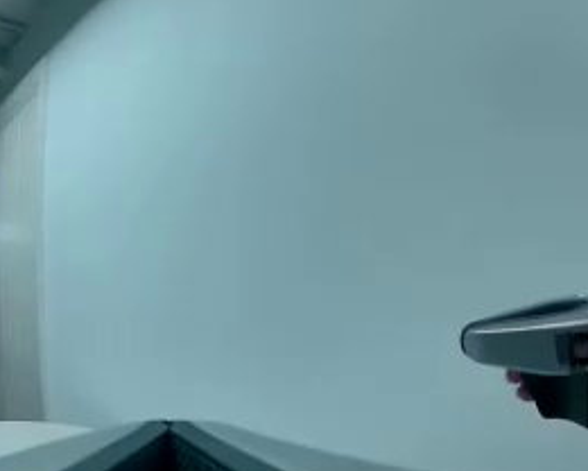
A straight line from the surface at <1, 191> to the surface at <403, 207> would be 150.7 cm long.
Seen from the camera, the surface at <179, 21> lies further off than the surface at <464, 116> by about 23.5 cm.
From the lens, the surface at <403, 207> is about 54.8 cm away.
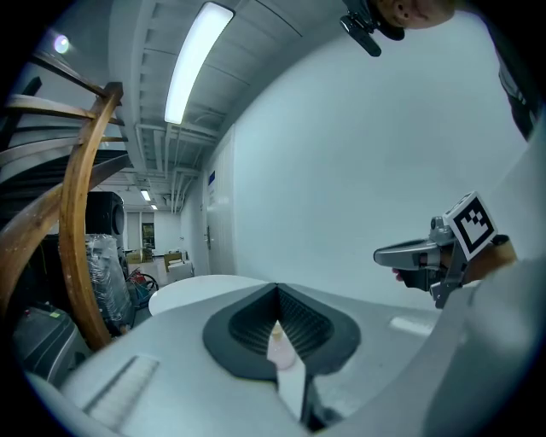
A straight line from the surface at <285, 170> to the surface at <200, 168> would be 209.4 cm long.
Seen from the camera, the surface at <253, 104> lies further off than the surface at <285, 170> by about 21.2 cm.
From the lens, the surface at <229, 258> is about 111.5 cm away.
